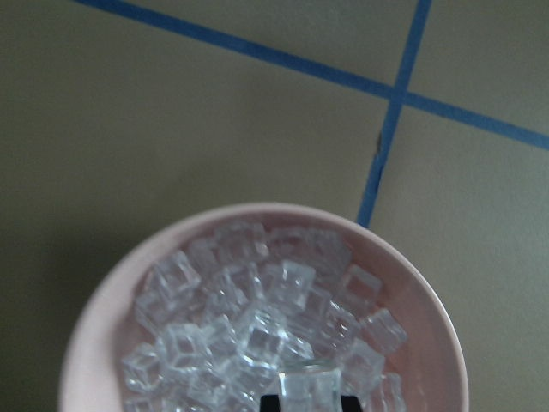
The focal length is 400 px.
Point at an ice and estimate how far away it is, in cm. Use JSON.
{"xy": [382, 330], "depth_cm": 24.7}
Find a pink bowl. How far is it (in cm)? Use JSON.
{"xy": [430, 364], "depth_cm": 22.5}
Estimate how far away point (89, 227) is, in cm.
28.2
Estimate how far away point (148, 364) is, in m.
0.23
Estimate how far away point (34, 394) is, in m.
0.28
